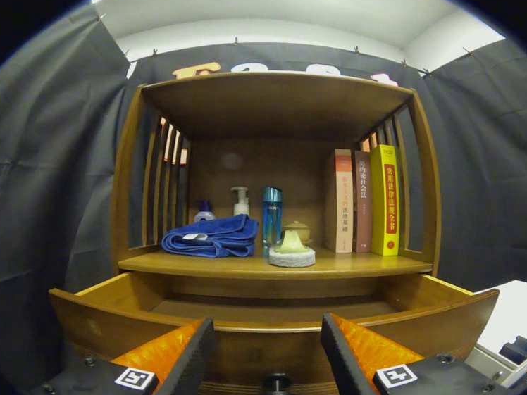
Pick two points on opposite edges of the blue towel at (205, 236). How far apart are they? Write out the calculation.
Physical size: about 19.6 cm
Opposite edges: (162, 237), (256, 235)
Size in pixels = sqrt((256 - 162)^2 + (237 - 235)^2) = 94 px
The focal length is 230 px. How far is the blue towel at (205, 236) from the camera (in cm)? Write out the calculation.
Depth = focal length * physical size / size in pixels = 230 * 19.6 / 94 = 48.0 cm
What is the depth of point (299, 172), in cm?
67.4
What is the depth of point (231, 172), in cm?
67.9
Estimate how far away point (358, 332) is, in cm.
11.5
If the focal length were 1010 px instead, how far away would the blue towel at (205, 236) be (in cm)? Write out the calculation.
Depth = focal length * physical size / size in pixels = 1010 * 19.6 / 94 = 210.6 cm
